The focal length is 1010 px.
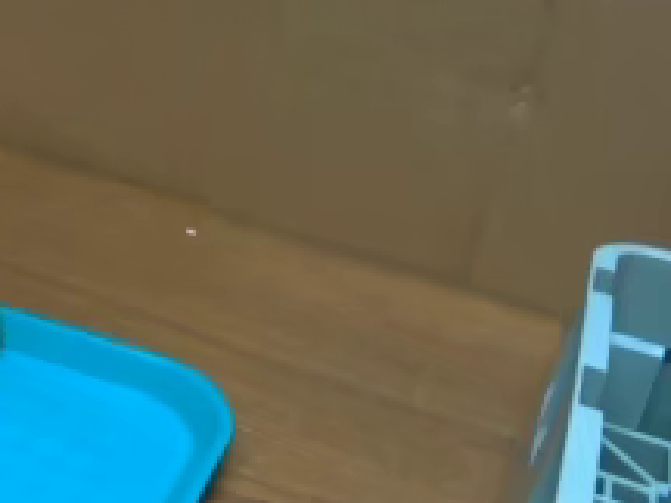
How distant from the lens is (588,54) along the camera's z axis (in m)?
0.588

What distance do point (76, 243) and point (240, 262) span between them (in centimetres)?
10.1

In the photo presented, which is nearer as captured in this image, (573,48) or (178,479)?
(178,479)

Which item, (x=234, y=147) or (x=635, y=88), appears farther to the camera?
(x=234, y=147)

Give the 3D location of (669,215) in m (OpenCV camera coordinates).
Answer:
(0.176, -0.019, 0.603)

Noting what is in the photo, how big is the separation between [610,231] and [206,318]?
235 millimetres

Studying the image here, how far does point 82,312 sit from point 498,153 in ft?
0.851

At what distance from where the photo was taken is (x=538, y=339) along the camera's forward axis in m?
0.609

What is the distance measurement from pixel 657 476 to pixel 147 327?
24.4cm

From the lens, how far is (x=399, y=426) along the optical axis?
49.1 cm

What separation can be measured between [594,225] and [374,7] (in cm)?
17.6

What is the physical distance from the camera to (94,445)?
414 mm

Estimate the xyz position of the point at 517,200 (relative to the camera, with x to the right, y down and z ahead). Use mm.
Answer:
(100, -29, 624)

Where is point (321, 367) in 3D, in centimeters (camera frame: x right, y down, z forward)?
(-0.9, 5.9, 52.3)

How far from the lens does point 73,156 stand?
0.712 m

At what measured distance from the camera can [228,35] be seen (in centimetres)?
64.5

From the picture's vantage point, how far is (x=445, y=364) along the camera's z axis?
0.557 meters

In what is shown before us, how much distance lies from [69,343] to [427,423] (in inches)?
6.85

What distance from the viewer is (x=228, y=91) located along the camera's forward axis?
2.156 feet

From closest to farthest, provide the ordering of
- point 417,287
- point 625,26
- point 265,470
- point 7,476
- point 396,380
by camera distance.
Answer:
point 7,476, point 265,470, point 396,380, point 625,26, point 417,287

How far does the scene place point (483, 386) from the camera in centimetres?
54.4

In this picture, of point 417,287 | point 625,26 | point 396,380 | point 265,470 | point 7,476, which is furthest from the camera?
point 417,287

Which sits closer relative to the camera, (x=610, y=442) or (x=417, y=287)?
(x=610, y=442)
